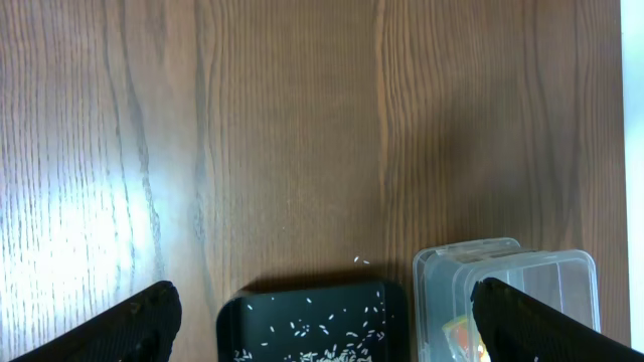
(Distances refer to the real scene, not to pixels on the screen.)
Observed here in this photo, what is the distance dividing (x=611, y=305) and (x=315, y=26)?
1.729 feet

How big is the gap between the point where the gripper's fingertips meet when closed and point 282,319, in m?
0.276

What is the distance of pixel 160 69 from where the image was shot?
32.4cm

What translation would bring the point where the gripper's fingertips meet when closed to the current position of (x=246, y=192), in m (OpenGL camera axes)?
(-0.080, 0.023, -0.246)

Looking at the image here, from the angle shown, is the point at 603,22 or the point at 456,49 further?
the point at 603,22

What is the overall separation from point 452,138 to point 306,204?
19.2 cm

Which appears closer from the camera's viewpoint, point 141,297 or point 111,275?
point 141,297

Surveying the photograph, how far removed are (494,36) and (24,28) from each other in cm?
50.1

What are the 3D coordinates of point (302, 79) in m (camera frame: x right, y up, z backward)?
(-0.023, 0.110, -0.353)

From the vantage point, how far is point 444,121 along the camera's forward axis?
388 millimetres

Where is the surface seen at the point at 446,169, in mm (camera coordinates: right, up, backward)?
(145, 15, -388)

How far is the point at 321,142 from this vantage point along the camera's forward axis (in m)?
0.357

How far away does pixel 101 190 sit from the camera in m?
0.314

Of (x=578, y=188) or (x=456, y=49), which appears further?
(x=578, y=188)

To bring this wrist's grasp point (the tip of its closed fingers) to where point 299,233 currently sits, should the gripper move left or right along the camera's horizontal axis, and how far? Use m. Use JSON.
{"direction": "left", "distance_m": 0.026}

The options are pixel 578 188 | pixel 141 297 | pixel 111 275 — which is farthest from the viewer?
pixel 578 188

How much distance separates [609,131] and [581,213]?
0.392ft

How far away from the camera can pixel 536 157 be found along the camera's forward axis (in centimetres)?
41.3

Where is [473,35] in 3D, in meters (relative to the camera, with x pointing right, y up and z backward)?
(0.182, 0.178, -0.395)

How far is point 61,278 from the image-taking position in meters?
0.307

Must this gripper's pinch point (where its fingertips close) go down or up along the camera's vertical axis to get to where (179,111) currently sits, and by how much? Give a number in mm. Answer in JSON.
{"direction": "up", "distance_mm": 105}

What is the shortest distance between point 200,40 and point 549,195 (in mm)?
455

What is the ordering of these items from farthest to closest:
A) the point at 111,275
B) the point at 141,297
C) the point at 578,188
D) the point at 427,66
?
1. the point at 578,188
2. the point at 427,66
3. the point at 111,275
4. the point at 141,297

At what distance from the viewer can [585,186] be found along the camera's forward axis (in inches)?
16.85

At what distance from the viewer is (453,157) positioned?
39.0 cm

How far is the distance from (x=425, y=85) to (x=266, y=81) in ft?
0.603

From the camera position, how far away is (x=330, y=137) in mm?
360
